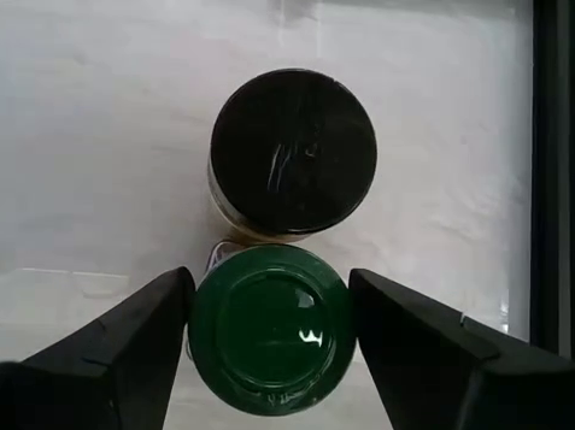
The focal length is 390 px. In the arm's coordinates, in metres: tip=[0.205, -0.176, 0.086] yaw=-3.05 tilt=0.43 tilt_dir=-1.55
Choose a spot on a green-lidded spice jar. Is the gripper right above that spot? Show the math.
Green-lidded spice jar: pixel (270, 323)
Where the gripper would land: (272, 283)
Error right in the image ≈ -0.002 m
Error up in the image ≈ -0.008 m
Image right, in the arm's axes = (cos(yaw), sin(yaw)) = (cos(-3.05), sin(-3.05)) = (-0.996, -0.091)
Image up, in the arm's axes = (-sin(yaw), cos(yaw)) = (0.091, -0.996)
Move = error right × image right + error up × image up = -0.002 × (-0.996, -0.091) + (-0.008) × (0.091, -0.996) = (0.001, 0.008) m
Goal = tip + move = (0.205, -0.176) + (0.001, 0.008) = (0.206, -0.168) m
Length of the move = √(0.001² + 0.008²) = 0.008 m
Lined up (within 0.02 m)? 0.008 < 0.02, so yes
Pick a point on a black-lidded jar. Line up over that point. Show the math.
Black-lidded jar: pixel (292, 151)
Where the gripper would land: (272, 283)
Error right in the image ≈ 0.003 m
Error up in the image ≈ 0.035 m
Image right, in the arm's axes = (cos(yaw), sin(yaw)) = (cos(-3.05), sin(-3.05)) = (-0.996, -0.091)
Image up, in the arm's axes = (-sin(yaw), cos(yaw)) = (0.091, -0.996)
Move = error right × image right + error up × image up = 0.003 × (-0.996, -0.091) + 0.035 × (0.091, -0.996) = (0.000, -0.035) m
Goal = tip + move = (0.205, -0.176) + (0.000, -0.035) = (0.205, -0.211) m
Length of the move = √(0.000² + (-0.035)²) = 0.035 m
Lined up before moving (within 0.02 m)? 0.035 ≥ 0.02, so no
